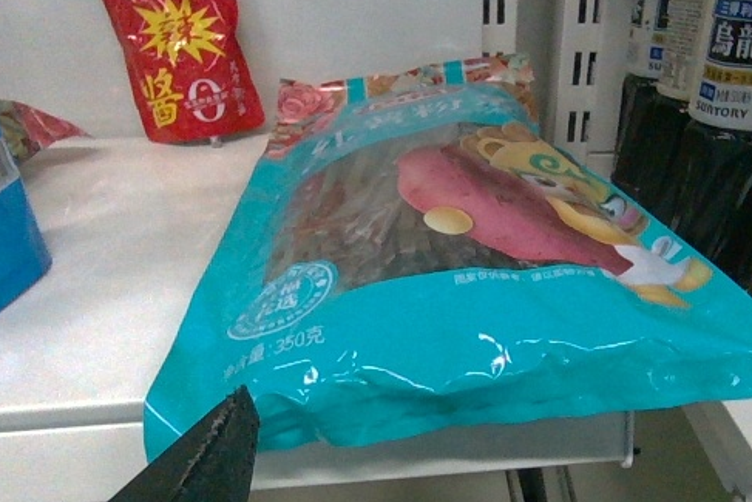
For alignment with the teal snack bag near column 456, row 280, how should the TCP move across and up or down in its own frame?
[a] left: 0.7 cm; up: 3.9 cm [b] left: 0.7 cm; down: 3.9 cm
b
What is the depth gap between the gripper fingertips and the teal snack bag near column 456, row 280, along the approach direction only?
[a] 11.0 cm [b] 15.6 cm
a
